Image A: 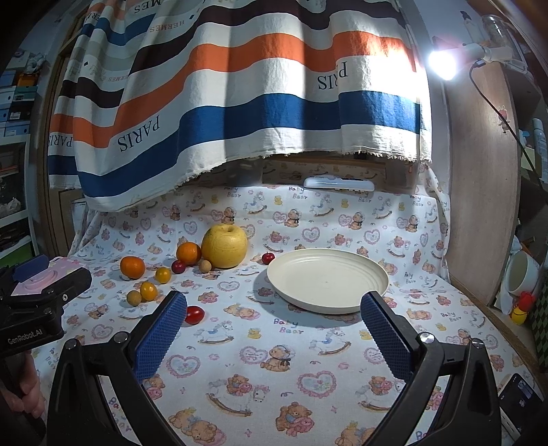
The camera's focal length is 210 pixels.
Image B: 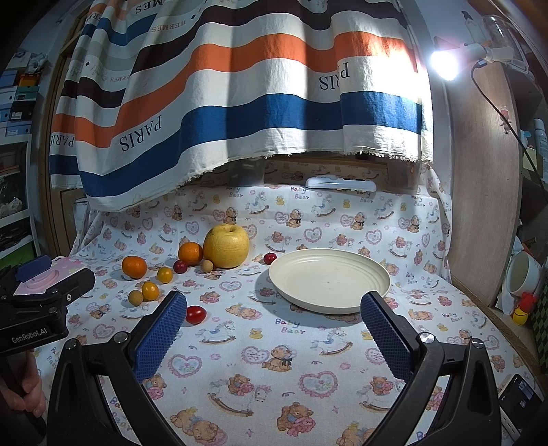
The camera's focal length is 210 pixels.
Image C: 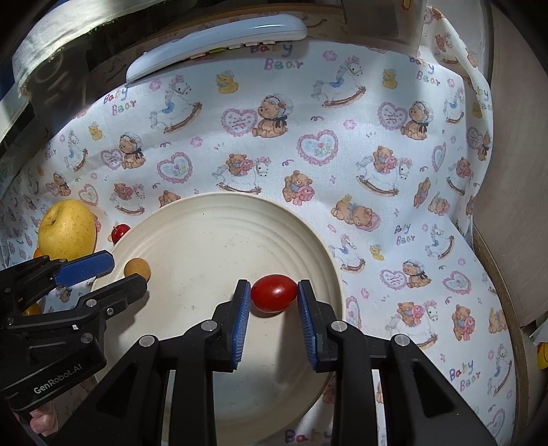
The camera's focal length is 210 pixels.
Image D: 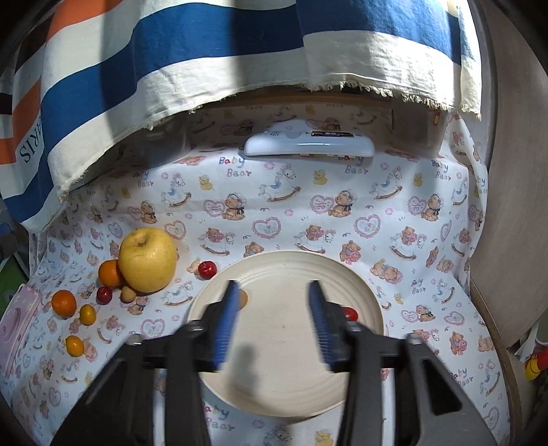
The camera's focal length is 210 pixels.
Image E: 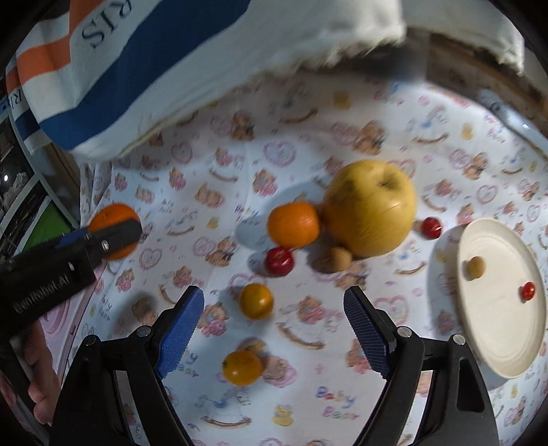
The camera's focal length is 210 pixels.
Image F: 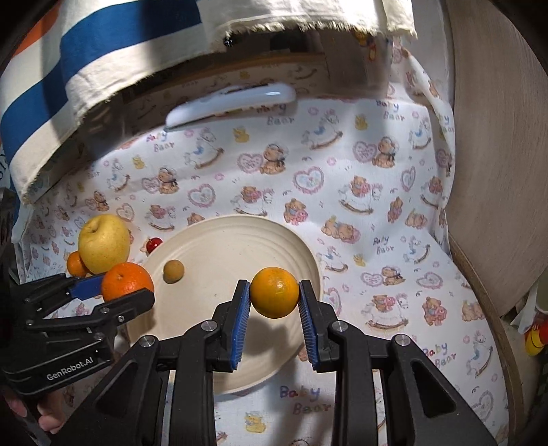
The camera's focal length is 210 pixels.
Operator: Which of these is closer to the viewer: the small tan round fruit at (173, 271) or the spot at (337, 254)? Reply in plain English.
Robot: Going with the small tan round fruit at (173, 271).
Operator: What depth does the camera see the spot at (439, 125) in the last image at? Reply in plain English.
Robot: Estimated at 6.8 inches.
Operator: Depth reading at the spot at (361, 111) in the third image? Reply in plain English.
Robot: Approximately 5.7 inches.
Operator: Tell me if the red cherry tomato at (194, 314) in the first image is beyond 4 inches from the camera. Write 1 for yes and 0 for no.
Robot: 1
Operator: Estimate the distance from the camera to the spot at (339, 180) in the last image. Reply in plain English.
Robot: About 9.1 inches.
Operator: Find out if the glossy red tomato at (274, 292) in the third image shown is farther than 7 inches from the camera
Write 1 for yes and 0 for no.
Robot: 0
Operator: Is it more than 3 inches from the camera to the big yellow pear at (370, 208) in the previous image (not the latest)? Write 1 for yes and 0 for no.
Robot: 1
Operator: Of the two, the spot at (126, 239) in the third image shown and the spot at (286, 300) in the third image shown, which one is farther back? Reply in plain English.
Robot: That's the spot at (126, 239) in the third image shown.
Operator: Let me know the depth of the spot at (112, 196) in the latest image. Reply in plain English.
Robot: 9.2 inches or so.
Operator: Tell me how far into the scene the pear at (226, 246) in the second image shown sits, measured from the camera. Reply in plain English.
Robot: Close to 14.2 inches.
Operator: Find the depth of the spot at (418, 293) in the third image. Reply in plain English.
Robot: 5.7 inches from the camera.
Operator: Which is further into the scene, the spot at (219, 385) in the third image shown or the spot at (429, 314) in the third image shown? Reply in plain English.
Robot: That's the spot at (429, 314) in the third image shown.
